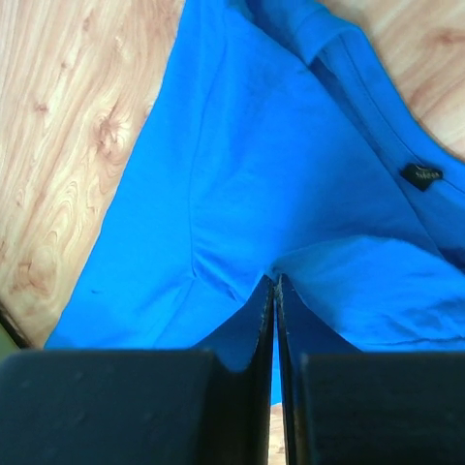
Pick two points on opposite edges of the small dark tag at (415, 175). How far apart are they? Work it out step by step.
Real size ~ 1.7 cm
Opposite edges: (401, 173), (435, 180)
Apparent size = sqrt((435 - 401)**2 + (180 - 173)**2) = 35 px
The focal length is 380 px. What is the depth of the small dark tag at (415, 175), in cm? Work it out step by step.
Distance from the camera = focal length * real size / apparent size = 380 * 1.7 / 35 = 18.5 cm
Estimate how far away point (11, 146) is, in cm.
35.7
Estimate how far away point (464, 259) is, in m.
0.206
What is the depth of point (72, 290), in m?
0.454
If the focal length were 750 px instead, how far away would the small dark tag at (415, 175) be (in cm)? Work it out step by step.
Distance from the camera = focal length * real size / apparent size = 750 * 1.7 / 35 = 36.4 cm
